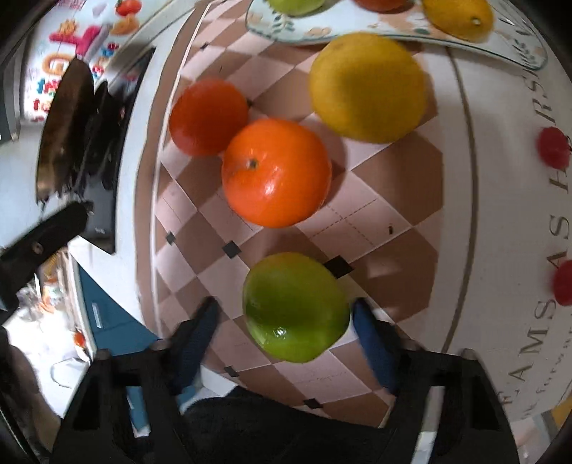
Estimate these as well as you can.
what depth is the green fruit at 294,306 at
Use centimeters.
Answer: 9.8 centimeters.
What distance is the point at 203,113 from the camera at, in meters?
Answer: 0.125 meters.
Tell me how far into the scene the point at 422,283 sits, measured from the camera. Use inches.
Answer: 4.5 inches.
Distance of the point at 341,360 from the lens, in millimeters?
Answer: 141 millimeters.
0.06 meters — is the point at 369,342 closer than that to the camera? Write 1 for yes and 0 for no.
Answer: 0
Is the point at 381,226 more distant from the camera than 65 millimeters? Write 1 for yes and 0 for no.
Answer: 1
